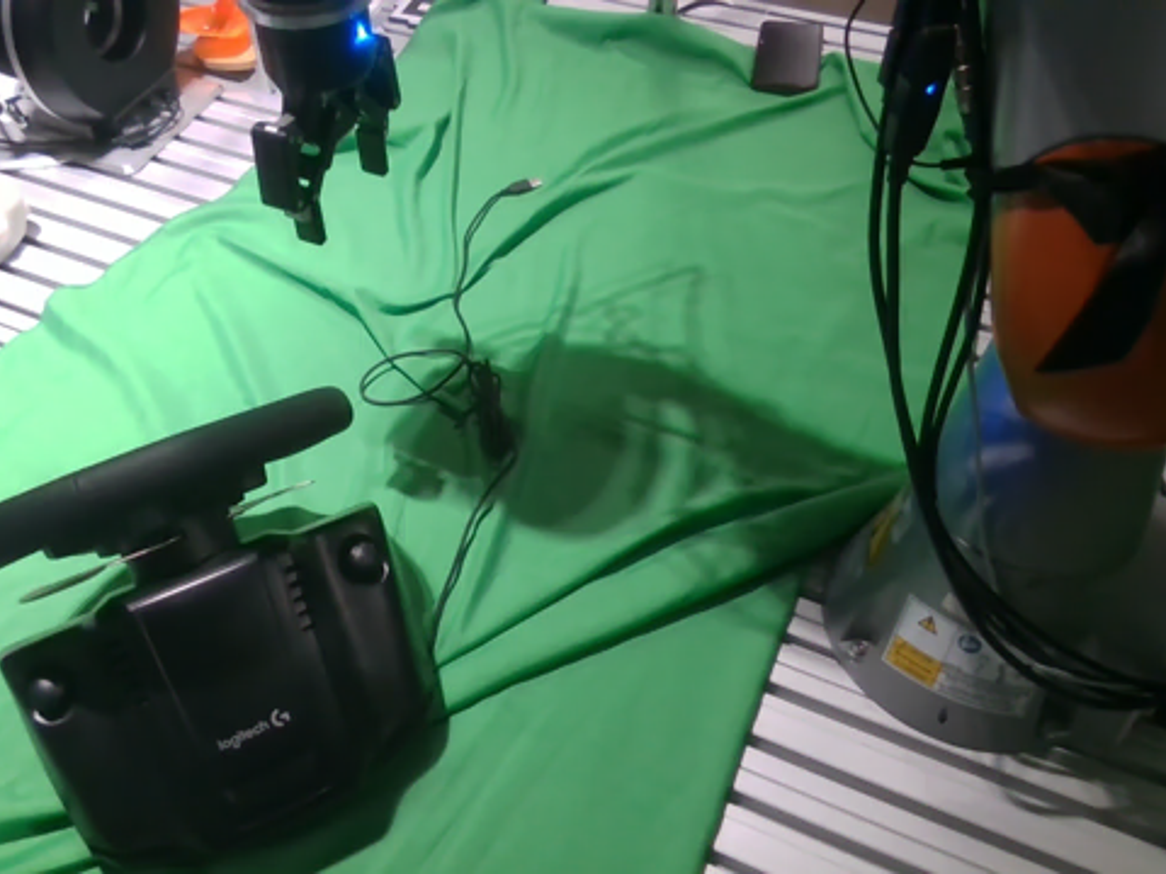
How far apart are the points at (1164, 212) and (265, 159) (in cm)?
51.9
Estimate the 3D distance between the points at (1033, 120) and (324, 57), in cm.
42.4
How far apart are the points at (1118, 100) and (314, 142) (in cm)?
49.1
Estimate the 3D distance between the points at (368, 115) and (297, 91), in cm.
8.0
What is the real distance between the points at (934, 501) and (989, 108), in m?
0.271
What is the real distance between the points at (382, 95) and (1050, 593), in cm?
56.9
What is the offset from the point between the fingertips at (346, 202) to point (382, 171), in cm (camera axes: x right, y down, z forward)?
2.5, -2.9, 2.0
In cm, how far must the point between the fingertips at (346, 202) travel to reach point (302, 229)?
5.6
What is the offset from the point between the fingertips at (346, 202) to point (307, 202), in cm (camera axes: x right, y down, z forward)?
-1.9, 1.4, -6.5
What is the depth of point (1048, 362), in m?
0.510
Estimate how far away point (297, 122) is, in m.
0.743
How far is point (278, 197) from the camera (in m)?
0.760
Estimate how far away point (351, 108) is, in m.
0.785
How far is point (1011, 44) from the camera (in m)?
0.484
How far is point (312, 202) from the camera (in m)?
0.775
